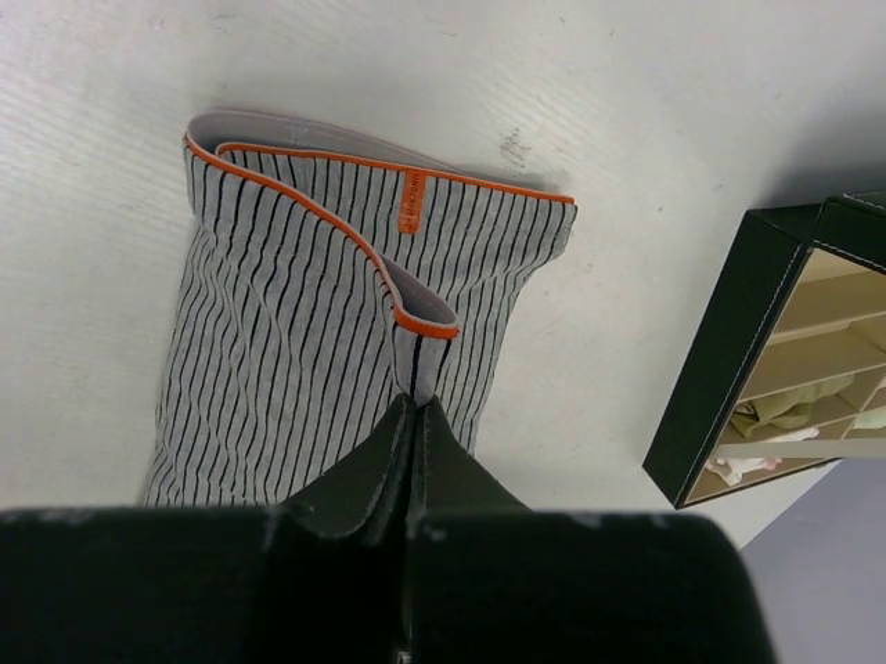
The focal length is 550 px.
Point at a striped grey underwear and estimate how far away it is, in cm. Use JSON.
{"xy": [337, 242], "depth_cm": 21.2}
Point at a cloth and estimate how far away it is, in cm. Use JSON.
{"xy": [785, 408], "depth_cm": 41.6}
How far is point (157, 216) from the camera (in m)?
0.227
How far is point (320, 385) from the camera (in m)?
0.253
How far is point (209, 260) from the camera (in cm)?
23.3
